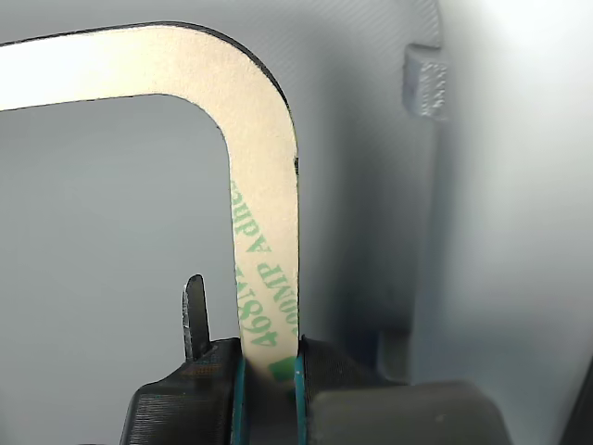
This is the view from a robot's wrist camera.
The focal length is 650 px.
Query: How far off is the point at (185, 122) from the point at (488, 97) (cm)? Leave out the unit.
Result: 7.7
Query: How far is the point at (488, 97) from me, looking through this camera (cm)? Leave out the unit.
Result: 15.6
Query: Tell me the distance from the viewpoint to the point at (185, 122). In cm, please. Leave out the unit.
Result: 15.2
